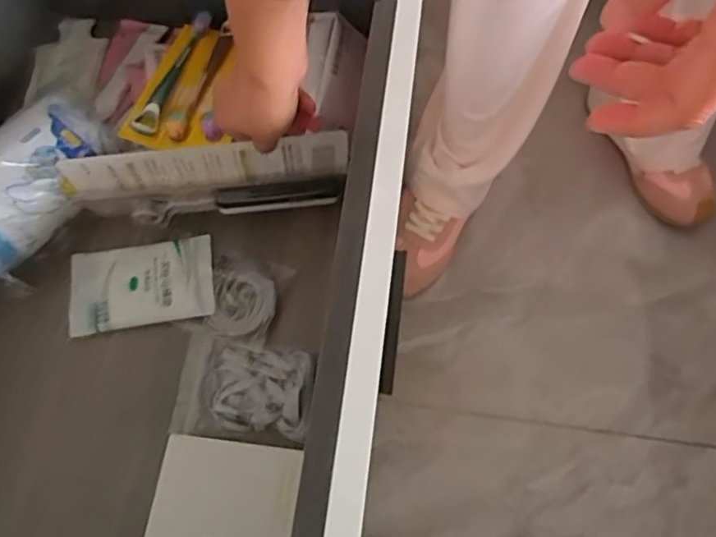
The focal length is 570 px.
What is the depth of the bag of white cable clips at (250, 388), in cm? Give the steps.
Edges: (179, 382), (311, 403)
Actual span: about 10.9 cm
Apparent span = sqrt((311 - 179)^2 + (403 - 382)^2) = 134 px
Depth = focal length * actual span / apparent span = 570 * 10.9 / 134 = 46.4 cm
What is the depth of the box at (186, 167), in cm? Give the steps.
Edges: (61, 183), (348, 154)
Actual span: about 24.9 cm
Apparent span = sqrt((348 - 61)^2 + (183 - 154)^2) = 288 px
Depth = focal length * actual span / apparent span = 570 * 24.9 / 288 = 49.3 cm
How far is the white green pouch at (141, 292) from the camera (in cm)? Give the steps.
Edges: (70, 297), (213, 275)
Actual span: about 12.8 cm
Apparent span = sqrt((213 - 70)^2 + (297 - 275)^2) = 145 px
Depth = focal length * actual span / apparent span = 570 * 12.8 / 145 = 50.3 cm
